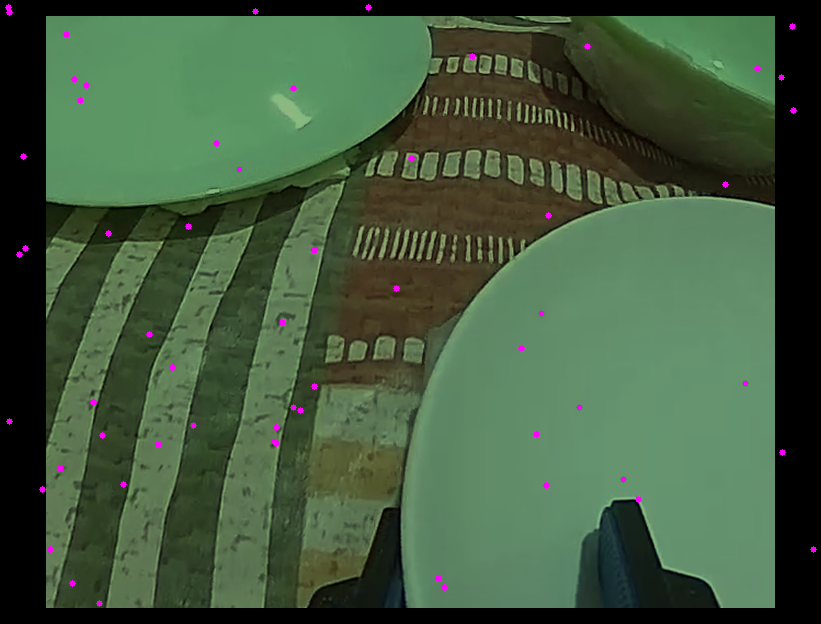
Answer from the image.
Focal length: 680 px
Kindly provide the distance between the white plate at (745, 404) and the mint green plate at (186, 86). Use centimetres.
roughly 21.1 cm

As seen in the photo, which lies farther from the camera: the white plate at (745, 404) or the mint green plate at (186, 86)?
That's the mint green plate.

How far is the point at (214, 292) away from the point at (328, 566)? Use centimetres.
roughly 7.7 cm

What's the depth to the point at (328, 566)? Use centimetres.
Its depth is about 13.2 cm.

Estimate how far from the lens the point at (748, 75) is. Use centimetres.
I'd say 27.2 cm.

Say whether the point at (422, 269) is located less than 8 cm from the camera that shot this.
Nope.

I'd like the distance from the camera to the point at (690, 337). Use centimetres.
I'd say 15.2 cm.

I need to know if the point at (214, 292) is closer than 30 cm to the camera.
Yep.

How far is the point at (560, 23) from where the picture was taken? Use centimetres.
The camera is 29.4 cm from the point at (560, 23).

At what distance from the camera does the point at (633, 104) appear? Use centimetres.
Somewhere near 22.0 cm.

